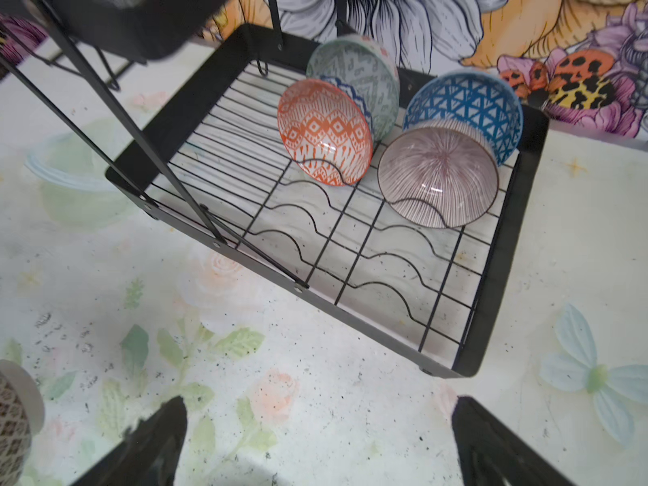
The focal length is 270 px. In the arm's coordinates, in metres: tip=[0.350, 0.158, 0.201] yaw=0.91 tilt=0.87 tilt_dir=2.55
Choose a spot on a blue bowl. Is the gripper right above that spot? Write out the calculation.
Blue bowl: at (464, 100)
Going straight down, the gripper lands at: (332, 391)
Gap right in the image: about 0.159 m
Gap up in the image: about 0.283 m
Image right, in the arm's axes = (cos(yaw), sin(yaw)) = (cos(0.91), sin(0.91)) = (0.614, 0.790)
Image up, in the arm's axes = (-sin(yaw), cos(yaw)) = (-0.790, 0.614)
Move = gap right * image right + gap up * image up = 0.159 * (0.614, 0.790) + 0.283 * (-0.790, 0.614) = (-0.126, 0.299) m
New position = tip + move = (0.350, 0.158) + (-0.126, 0.299) = (0.224, 0.457) m
Distance to move = sqrt((-0.126)^2 + 0.299^2) = 0.324 m
Lined up (within 0.02 m)? 0.324 >= 0.02, so no
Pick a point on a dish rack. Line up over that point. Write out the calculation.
Dish rack: at (533, 142)
Going straight down, the gripper lands at: (332, 391)
Gap right in the image: about 0.231 m
Gap up in the image: about 0.236 m
Image right, in the arm's axes = (cos(yaw), sin(yaw)) = (cos(0.91), sin(0.91)) = (0.614, 0.790)
Image up, in the arm's axes = (-sin(yaw), cos(yaw)) = (-0.790, 0.614)
Move = gap right * image right + gap up * image up = 0.231 * (0.614, 0.790) + 0.236 * (-0.790, 0.614) = (-0.045, 0.327) m
New position = tip + move = (0.350, 0.158) + (-0.045, 0.327) = (0.305, 0.485) m
Distance to move = sqrt((-0.045)^2 + 0.327^2) = 0.330 m
Already lined up (within 0.02 m)? 0.330 >= 0.02, so no
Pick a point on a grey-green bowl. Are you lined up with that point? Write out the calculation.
Grey-green bowl: at (359, 63)
Going straight down, the gripper lands at: (332, 391)
Gap right in the image: about 0.043 m
Gap up in the image: about 0.340 m
Image right, in the arm's axes = (cos(yaw), sin(yaw)) = (cos(0.91), sin(0.91)) = (0.614, 0.790)
Image up, in the arm's axes = (-sin(yaw), cos(yaw)) = (-0.790, 0.614)
Move = gap right * image right + gap up * image up = 0.043 * (0.614, 0.790) + 0.340 * (-0.790, 0.614) = (-0.242, 0.243) m
New position = tip + move = (0.350, 0.158) + (-0.242, 0.243) = (0.108, 0.401) m
Distance to move = sqrt((-0.242)^2 + 0.243^2) = 0.343 m
Lined up (within 0.02 m)? 0.343 >= 0.02, so no
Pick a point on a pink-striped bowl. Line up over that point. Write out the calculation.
Pink-striped bowl: at (438, 177)
Going straight down, the gripper lands at: (332, 391)
Gap right in the image: about 0.127 m
Gap up in the image: about 0.208 m
Image right, in the arm's axes = (cos(yaw), sin(yaw)) = (cos(0.91), sin(0.91)) = (0.614, 0.790)
Image up, in the arm's axes = (-sin(yaw), cos(yaw)) = (-0.790, 0.614)
Move = gap right * image right + gap up * image up = 0.127 * (0.614, 0.790) + 0.208 * (-0.790, 0.614) = (-0.086, 0.228) m
New position = tip + move = (0.350, 0.158) + (-0.086, 0.228) = (0.264, 0.386) m
Distance to move = sqrt((-0.086)^2 + 0.228^2) = 0.244 m
Already lined up (within 0.02 m)? 0.244 >= 0.02, so no
